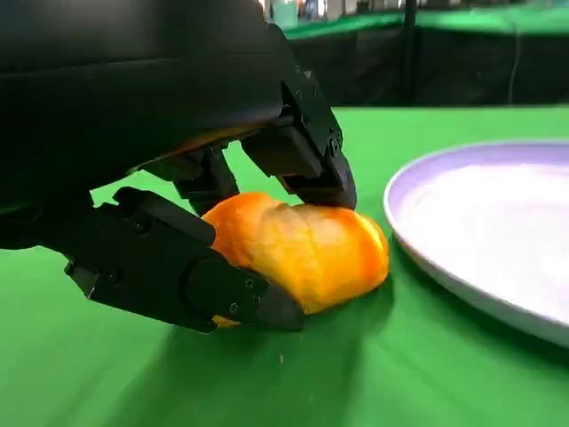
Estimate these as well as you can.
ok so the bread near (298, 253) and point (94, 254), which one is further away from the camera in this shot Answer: the bread near (298, 253)
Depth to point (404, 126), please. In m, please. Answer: 0.433m
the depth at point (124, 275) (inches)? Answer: 3.6in
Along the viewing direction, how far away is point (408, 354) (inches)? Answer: 5.5in
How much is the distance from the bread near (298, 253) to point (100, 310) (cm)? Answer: 11.7cm
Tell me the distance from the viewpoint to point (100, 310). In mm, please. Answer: 184mm
